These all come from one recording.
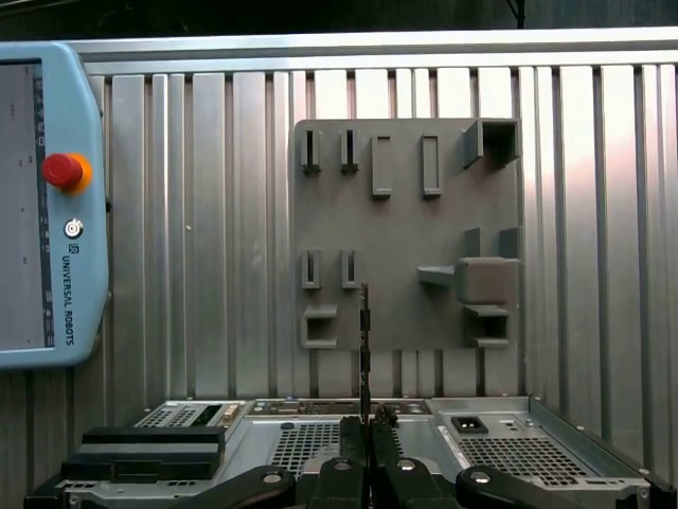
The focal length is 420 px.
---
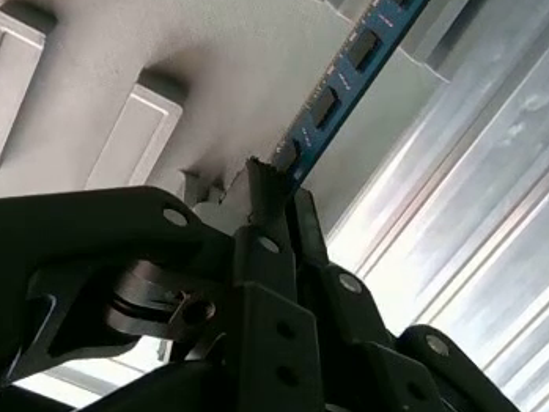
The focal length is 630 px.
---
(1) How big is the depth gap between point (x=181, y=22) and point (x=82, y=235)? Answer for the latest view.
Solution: 10.4cm
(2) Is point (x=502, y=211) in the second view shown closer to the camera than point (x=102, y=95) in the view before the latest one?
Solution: yes
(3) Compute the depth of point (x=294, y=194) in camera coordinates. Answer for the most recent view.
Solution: 15.9cm
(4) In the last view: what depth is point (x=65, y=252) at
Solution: 9.3cm
